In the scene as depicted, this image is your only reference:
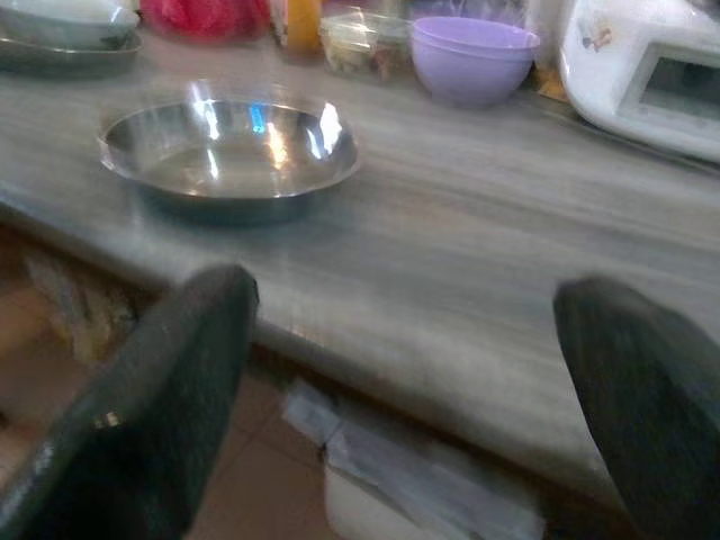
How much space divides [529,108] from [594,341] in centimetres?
53.0

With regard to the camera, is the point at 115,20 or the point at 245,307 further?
the point at 115,20

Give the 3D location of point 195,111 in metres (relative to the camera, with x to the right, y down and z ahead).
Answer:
(-0.120, -0.108, 0.323)

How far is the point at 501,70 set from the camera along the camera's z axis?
18.58 inches

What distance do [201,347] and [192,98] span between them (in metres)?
0.30

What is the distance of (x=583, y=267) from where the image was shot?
272 mm

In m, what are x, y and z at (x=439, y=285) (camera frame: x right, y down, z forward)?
(0.040, 0.012, 0.242)

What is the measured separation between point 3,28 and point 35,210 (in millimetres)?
247

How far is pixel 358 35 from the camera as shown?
0.52m

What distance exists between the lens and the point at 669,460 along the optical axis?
0.07 meters

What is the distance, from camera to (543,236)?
11.76 inches

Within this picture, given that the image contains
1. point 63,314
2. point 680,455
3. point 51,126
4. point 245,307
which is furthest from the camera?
point 63,314

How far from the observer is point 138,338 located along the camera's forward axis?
6.7cm

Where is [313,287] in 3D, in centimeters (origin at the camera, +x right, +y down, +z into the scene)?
(-2.5, 1.2, 22.8)

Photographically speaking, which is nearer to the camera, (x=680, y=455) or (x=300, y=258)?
(x=680, y=455)

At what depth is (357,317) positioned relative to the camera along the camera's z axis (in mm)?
213

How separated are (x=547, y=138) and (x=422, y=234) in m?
0.26

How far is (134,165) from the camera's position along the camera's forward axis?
289mm

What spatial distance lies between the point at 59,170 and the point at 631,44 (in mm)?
511

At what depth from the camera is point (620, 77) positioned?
0.45 m

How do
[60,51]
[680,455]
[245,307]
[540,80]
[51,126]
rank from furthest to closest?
1. [540,80]
2. [60,51]
3. [51,126]
4. [245,307]
5. [680,455]

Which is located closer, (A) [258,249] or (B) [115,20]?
(A) [258,249]
